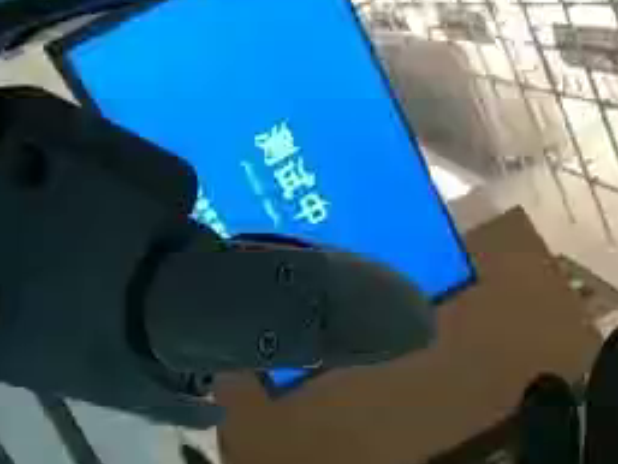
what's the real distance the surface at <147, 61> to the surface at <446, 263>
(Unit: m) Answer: 0.499 metres
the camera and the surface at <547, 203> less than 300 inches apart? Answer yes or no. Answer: yes
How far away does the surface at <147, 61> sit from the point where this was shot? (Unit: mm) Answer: 1129 millimetres
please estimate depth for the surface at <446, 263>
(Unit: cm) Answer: 133.1 centimetres
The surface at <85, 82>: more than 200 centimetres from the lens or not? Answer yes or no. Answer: no
